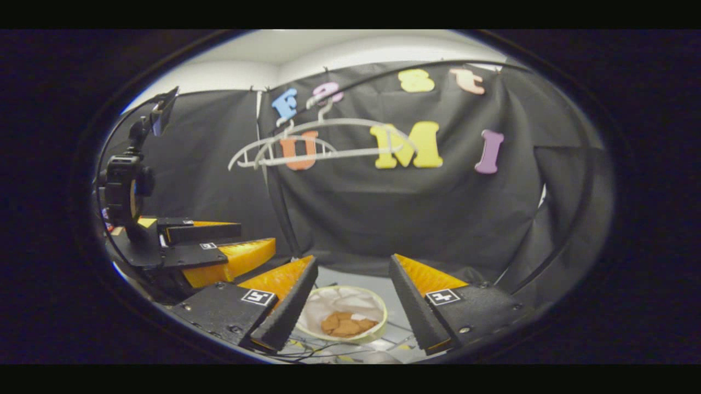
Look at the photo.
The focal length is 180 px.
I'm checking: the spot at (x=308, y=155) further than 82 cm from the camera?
yes
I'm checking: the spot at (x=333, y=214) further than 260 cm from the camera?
no
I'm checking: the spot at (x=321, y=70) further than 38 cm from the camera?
yes
